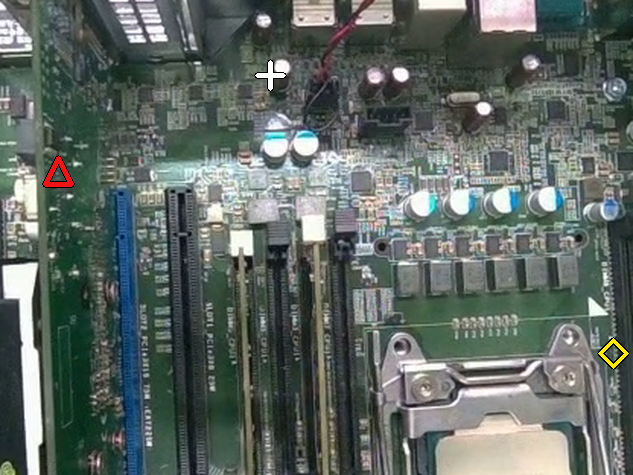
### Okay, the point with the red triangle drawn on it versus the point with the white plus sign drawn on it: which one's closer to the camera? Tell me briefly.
Should be the point with the red triangle drawn on it.

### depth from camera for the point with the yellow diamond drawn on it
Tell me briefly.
Looks like 20.2 cm.

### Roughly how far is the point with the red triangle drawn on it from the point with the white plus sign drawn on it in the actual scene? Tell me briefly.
Close to 9.1 cm.

